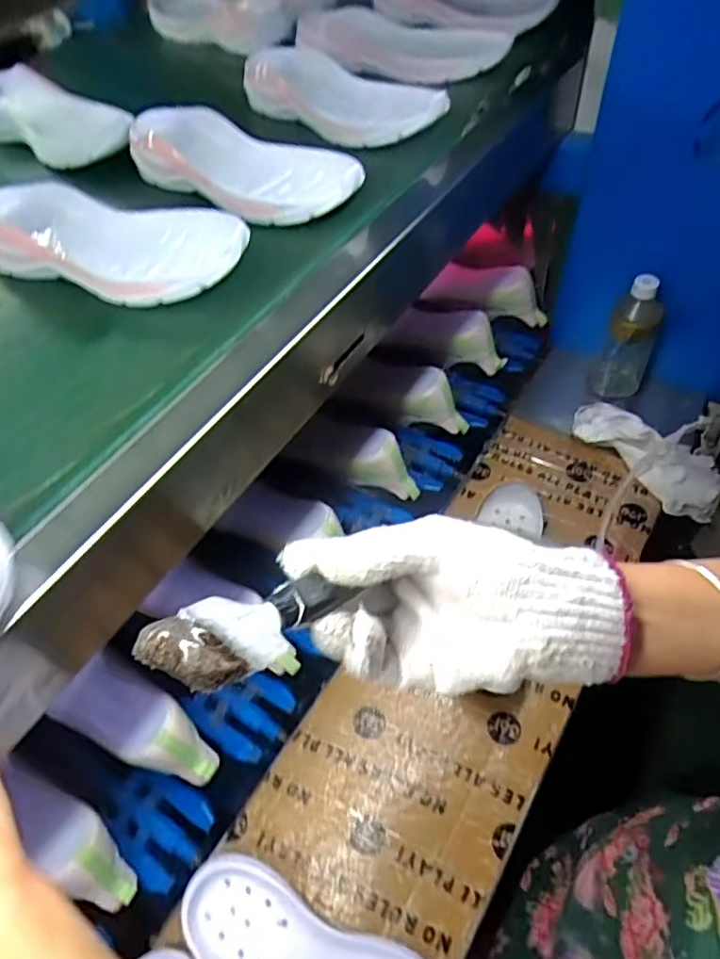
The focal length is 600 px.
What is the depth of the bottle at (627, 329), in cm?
78.6
